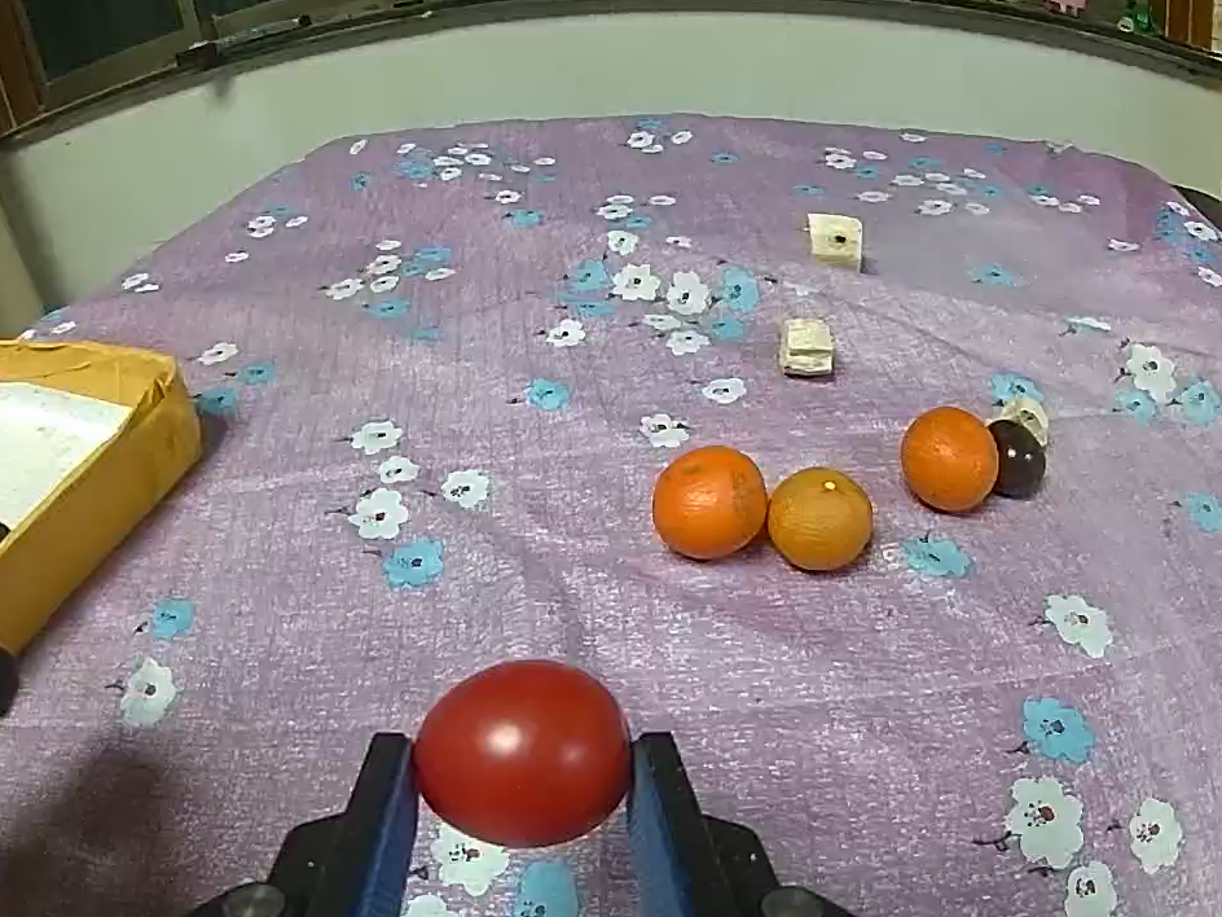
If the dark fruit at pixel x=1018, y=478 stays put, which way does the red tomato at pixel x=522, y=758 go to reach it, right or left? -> right
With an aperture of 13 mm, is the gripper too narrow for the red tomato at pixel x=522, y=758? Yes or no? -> yes
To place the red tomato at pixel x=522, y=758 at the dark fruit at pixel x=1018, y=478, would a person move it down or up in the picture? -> up
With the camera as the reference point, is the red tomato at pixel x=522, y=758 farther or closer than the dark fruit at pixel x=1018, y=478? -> closer
